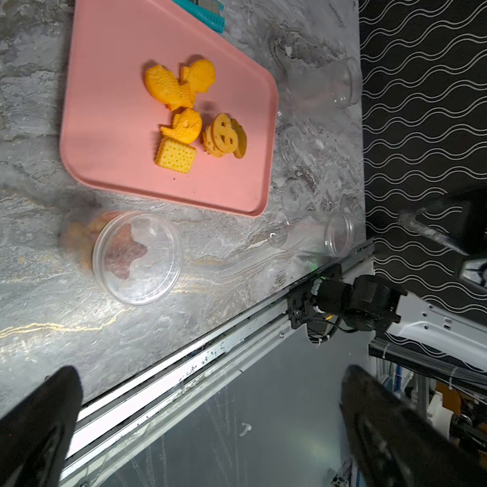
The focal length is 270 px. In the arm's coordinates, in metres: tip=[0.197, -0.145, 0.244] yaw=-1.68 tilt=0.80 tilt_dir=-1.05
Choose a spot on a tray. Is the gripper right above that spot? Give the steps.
Tray: pixel (104, 126)
Where the gripper would land: (65, 278)
Gap right in the picture ~ 0.038 m
Gap up in the picture ~ 0.148 m
Picture right, in the arm's axes = (cos(yaw), sin(yaw)) = (cos(-1.68), sin(-1.68)) = (-0.109, -0.994)
Picture up, in the arm's axes = (-sin(yaw), cos(yaw)) = (0.994, -0.109)
Move = gap right * picture right + gap up * picture up = 0.038 * (-0.109, -0.994) + 0.148 * (0.994, -0.109) = (0.143, -0.054) m
New position = tip + move = (0.197, -0.145) + (0.143, -0.054) = (0.340, -0.199) m
Length of the move = sqrt(0.143**2 + (-0.054)**2) = 0.153 m
Lined up (within 0.02 m)? 0.153 >= 0.02, so no
